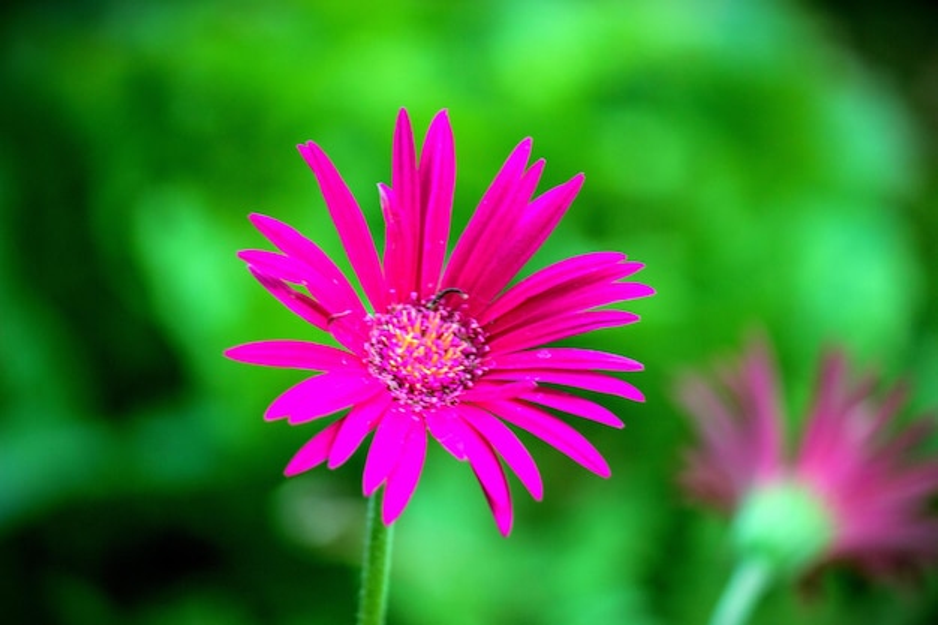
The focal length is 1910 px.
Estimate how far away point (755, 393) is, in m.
0.482
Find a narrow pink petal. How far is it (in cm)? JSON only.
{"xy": [402, 213], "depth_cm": 35.7}
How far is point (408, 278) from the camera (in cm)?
37.3
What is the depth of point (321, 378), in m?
0.332
